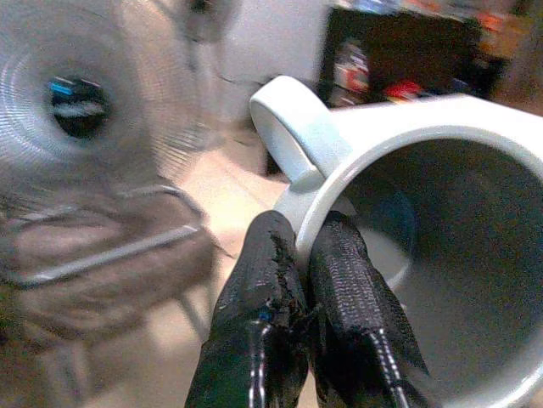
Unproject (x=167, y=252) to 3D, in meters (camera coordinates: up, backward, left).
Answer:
(-0.100, -0.658, 0.199)

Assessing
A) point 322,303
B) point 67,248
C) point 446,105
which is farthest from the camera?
point 446,105

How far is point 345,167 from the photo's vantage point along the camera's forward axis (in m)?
0.080

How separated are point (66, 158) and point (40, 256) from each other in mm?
191

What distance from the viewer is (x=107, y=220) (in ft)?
2.263

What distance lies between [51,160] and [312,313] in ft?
1.978

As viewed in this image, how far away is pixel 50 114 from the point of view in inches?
19.90

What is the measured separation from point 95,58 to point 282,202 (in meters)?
0.527

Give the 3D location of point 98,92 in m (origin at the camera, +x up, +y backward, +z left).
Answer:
(0.166, -0.525, 0.265)

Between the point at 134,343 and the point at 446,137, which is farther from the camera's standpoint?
the point at 134,343

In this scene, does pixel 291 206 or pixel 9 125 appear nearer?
pixel 291 206

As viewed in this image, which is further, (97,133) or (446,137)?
(97,133)

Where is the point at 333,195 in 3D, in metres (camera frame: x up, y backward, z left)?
(0.001, -0.079, -0.014)

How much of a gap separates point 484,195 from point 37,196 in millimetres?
678

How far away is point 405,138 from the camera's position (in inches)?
3.03

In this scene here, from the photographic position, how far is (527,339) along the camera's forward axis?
8.6 cm

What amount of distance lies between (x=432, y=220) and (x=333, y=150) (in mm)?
61

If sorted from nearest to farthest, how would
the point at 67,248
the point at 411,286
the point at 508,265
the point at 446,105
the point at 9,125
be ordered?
the point at 508,265 → the point at 411,286 → the point at 9,125 → the point at 67,248 → the point at 446,105

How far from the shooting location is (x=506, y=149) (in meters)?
0.074

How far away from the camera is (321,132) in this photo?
8.9cm

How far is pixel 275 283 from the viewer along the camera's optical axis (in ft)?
0.202

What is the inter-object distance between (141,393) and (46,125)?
62.9 cm

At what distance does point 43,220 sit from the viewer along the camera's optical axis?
2.199 feet
